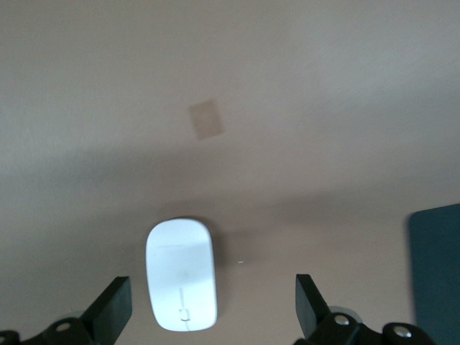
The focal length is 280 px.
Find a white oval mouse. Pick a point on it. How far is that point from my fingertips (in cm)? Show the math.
Where the fingertips would meet: at (214, 280), depth ≈ 16.4 cm
White oval mouse: at (180, 259), depth ≈ 25.6 cm
Forward = object depth - fingertip depth = 25.6 - 16.4 = 9.2 cm
Right of the fingertips ≈ -3.8 cm
Down from the fingertips ≈ 1.5 cm
Distance = sqrt(forward^2 + right^2 + down^2) = sqrt(9.2^2 + (-3.8)^2 + 1.5^2) = 10.1 cm
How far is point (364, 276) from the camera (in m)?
0.27
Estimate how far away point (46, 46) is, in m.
0.23
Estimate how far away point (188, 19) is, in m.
0.23
